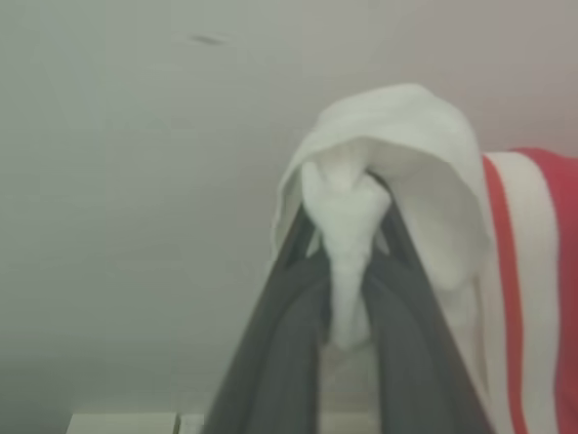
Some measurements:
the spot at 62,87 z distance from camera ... 271 mm
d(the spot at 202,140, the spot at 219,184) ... 30 mm
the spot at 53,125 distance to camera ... 287 mm
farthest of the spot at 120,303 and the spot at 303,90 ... The spot at 120,303
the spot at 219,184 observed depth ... 297 mm
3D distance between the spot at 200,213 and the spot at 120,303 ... 84 mm
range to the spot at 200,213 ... 311 mm
